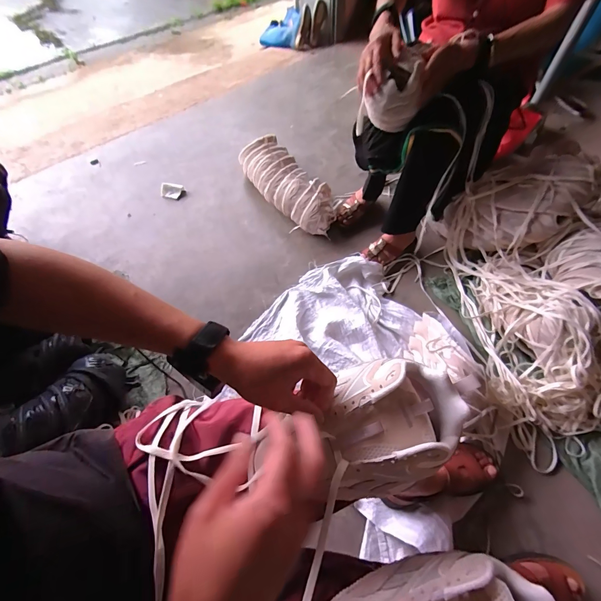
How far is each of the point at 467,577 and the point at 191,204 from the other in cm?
131.8

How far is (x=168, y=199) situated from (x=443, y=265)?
1075mm

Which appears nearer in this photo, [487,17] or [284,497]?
[284,497]

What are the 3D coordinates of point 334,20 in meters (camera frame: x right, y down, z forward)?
(0.199, -1.634, 1.856)

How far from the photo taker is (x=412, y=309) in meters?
1.001

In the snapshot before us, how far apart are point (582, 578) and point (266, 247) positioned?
118.5cm

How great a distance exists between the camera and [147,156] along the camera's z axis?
141.1cm

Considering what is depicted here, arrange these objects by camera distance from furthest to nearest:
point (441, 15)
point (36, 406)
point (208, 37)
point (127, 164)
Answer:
1. point (208, 37)
2. point (127, 164)
3. point (441, 15)
4. point (36, 406)

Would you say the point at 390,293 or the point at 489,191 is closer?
the point at 489,191

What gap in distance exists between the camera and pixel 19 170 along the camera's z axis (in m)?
1.351

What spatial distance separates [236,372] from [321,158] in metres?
1.322

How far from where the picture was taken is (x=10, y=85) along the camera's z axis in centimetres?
171.3

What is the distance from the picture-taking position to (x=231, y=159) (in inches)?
55.32

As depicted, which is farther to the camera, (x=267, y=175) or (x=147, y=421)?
(x=267, y=175)

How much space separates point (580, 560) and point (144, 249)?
1.445 metres

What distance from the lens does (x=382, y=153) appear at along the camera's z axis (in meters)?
0.854

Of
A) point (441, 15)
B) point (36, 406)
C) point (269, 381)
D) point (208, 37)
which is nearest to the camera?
point (269, 381)

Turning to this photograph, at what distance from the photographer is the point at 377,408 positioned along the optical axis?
353 millimetres

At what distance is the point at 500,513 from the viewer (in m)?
0.736

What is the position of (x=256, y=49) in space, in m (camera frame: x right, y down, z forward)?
(-0.277, -1.579, 2.000)

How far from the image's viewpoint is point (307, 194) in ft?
3.674

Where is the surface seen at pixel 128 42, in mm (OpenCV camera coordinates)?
(-1036, -1549, 1914)

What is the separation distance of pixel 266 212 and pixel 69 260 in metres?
0.986
